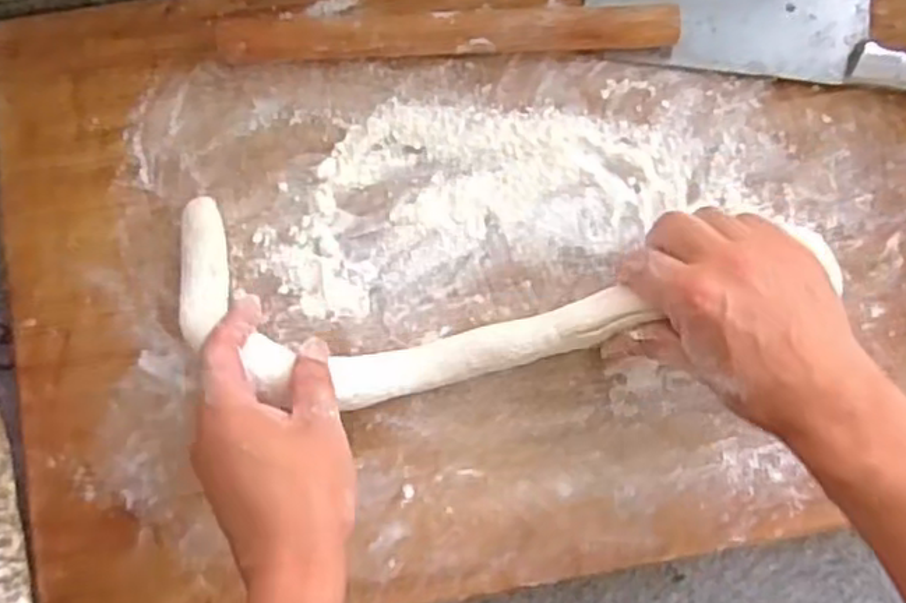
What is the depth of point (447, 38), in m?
0.522
